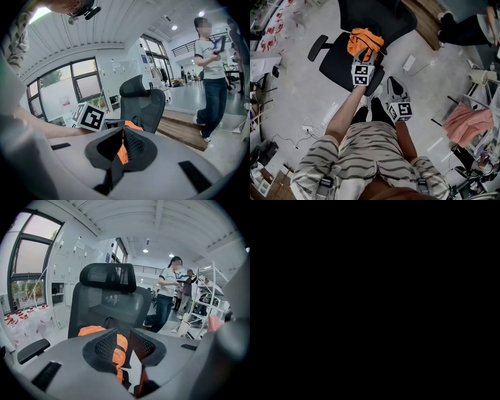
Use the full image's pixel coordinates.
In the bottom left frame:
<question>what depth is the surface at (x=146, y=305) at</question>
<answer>11.8 in.</answer>
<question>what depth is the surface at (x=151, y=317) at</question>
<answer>40.5 in.</answer>
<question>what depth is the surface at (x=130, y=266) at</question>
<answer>10.7 in.</answer>
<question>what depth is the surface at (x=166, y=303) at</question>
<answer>33.1 in.</answer>
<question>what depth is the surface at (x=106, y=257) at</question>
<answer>89.4 in.</answer>
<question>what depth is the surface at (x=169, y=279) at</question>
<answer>30.7 in.</answer>
